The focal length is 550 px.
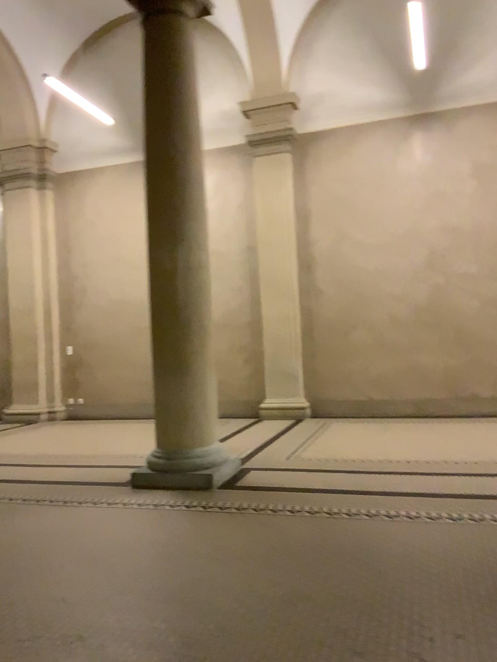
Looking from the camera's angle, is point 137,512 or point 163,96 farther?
point 163,96

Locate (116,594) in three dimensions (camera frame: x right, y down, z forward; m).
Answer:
(-0.59, 1.23, 2.51)

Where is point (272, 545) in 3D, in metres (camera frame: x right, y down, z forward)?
(0.14, 1.23, 3.07)

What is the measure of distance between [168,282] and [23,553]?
2.30 meters

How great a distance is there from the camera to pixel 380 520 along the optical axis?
3.45m

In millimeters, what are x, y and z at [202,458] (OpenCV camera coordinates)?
(-370, 1090, 4492)

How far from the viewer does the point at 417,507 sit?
3.68 meters

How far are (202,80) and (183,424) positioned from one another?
116 inches

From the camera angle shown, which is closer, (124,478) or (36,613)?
(36,613)

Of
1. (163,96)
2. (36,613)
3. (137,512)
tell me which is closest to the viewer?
(36,613)

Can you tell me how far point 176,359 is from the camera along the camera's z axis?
453 cm

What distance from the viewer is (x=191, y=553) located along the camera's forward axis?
299cm

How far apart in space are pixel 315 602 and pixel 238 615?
0.34 meters

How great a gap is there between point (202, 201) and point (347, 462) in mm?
2549

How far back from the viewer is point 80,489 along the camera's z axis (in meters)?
4.39

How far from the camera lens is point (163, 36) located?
4.53 m

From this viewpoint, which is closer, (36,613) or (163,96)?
(36,613)

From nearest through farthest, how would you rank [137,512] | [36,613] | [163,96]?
[36,613] → [137,512] → [163,96]

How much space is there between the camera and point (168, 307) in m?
4.59

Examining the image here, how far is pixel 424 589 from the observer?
246cm

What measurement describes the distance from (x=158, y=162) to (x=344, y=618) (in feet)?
12.0

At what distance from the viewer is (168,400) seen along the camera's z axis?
457cm

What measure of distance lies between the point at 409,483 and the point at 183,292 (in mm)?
2310
